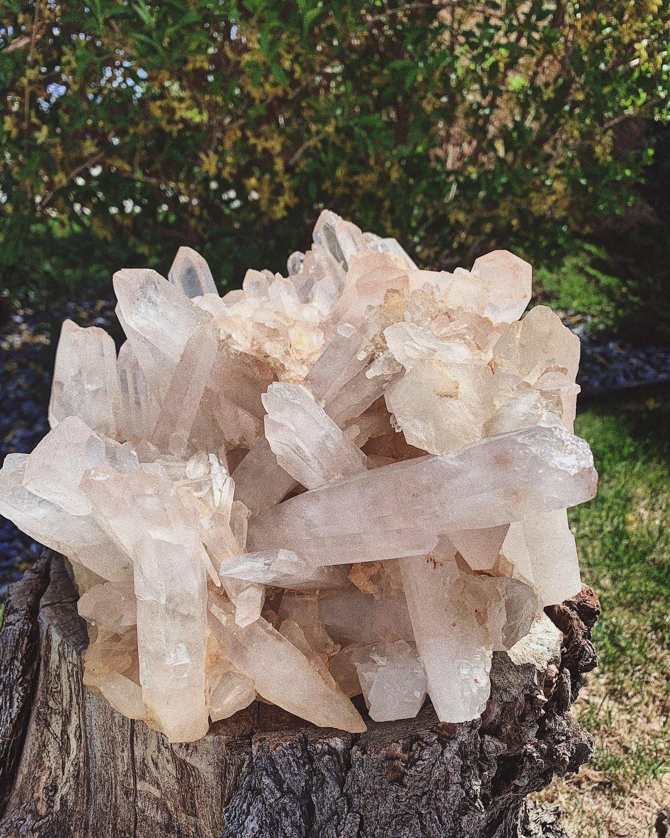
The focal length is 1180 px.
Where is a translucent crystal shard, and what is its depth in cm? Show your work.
Pixel: (431, 498)
Edge pixels: (250, 543), (592, 460)
Apparent size = sqrt((592 - 250)^2 + (543 - 460)^2) = 352 px
True size ≈ 17.0 cm
Distance from the camera = focal length * true size / apparent size = 1180 * 17.0 / 352 = 57.0 cm
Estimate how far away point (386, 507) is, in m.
0.577
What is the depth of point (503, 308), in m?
0.706
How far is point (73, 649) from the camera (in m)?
0.672
